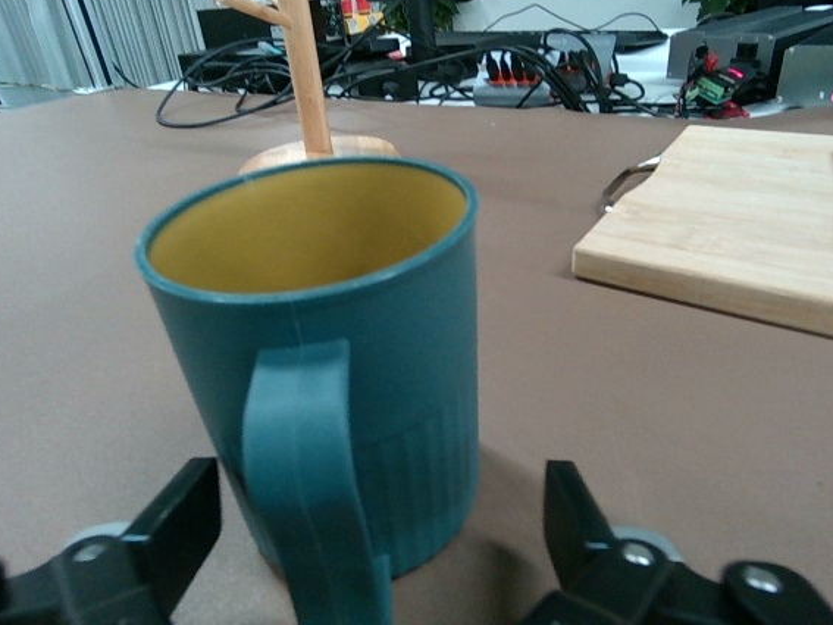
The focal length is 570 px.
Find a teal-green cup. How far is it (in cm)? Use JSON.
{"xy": [326, 396], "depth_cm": 10.0}
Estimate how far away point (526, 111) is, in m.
0.602
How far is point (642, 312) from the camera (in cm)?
25.8
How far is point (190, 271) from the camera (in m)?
0.153
